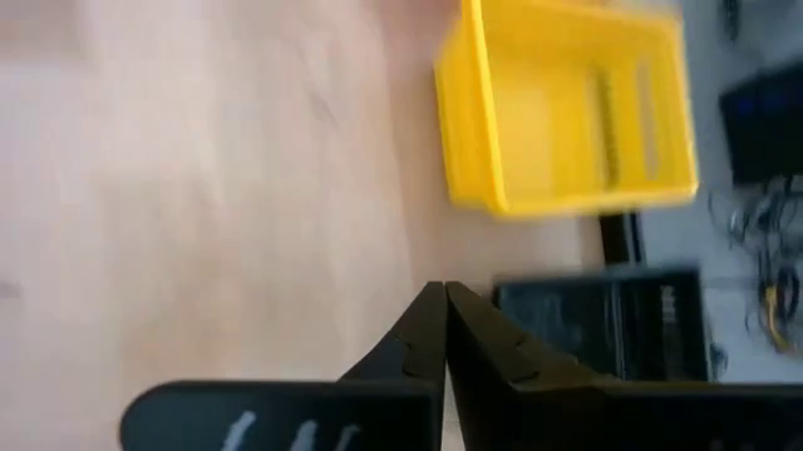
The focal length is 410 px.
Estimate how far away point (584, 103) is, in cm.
28.1
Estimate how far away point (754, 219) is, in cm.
200.8
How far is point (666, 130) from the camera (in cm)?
25.0
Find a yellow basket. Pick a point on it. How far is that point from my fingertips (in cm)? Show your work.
Where the fingertips would meet: pixel (441, 299), depth ≈ 10.9 cm
Yellow basket: pixel (567, 129), depth ≈ 27.5 cm
Forward = object depth − fingertip depth = 27.5 − 10.9 = 16.6 cm
Right of the fingertips ≈ 10.2 cm
Down from the fingertips ≈ -8.7 cm
Straight-line distance = √(forward² + right² + down²) = √(16.6² + 10.2² + (-8.7)²) = 21.3 cm
